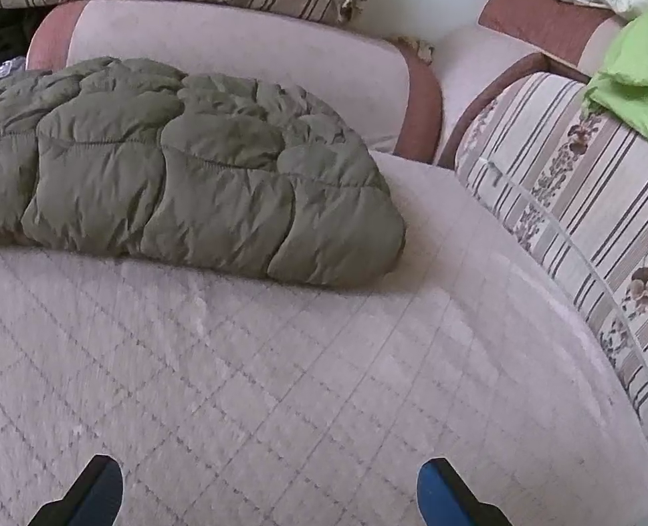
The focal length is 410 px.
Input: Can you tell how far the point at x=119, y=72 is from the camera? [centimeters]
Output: It's 36.7 centimeters away.
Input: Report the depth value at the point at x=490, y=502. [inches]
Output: About 9.6 inches.
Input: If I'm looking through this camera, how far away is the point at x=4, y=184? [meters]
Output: Close to 0.243 meters.
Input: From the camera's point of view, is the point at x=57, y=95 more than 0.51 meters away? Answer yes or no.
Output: no
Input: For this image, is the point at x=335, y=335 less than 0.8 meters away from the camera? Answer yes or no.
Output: yes
